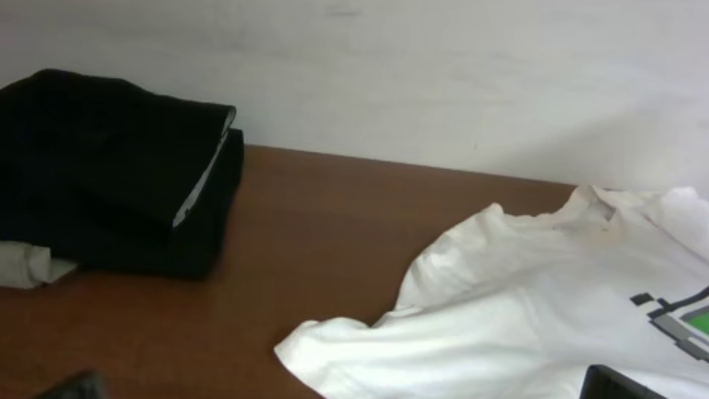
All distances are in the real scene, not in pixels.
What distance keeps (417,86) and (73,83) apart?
401 mm

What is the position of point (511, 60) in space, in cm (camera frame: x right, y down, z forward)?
(18.0, -15.9, 57.2)

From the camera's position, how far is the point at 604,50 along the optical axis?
0.562 meters

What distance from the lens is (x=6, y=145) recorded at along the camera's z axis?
0.422 meters

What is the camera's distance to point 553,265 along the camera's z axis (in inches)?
18.15

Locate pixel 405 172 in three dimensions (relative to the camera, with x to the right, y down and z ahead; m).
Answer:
(0.063, -0.033, 0.609)

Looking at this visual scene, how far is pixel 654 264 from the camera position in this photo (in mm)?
484

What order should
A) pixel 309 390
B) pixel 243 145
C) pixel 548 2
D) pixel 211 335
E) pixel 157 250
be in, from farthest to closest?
pixel 243 145 → pixel 548 2 → pixel 157 250 → pixel 211 335 → pixel 309 390

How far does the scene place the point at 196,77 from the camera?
1.956 feet

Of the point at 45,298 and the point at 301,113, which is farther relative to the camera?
the point at 301,113

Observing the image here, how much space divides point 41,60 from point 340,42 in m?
0.369

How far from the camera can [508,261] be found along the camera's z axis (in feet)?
1.504

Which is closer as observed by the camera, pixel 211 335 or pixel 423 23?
pixel 211 335

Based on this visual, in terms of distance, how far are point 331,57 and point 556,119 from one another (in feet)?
0.921

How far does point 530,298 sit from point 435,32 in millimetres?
316

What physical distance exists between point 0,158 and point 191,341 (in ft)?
0.768

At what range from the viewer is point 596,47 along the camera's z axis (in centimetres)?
56.1

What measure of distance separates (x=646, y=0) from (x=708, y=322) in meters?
0.344

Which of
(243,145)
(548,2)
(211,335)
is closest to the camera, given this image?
(211,335)

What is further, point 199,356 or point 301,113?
point 301,113

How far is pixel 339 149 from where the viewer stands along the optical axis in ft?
2.068

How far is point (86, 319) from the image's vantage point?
0.327 meters

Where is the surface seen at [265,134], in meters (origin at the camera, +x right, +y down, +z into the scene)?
(-0.113, -0.082, 0.625)
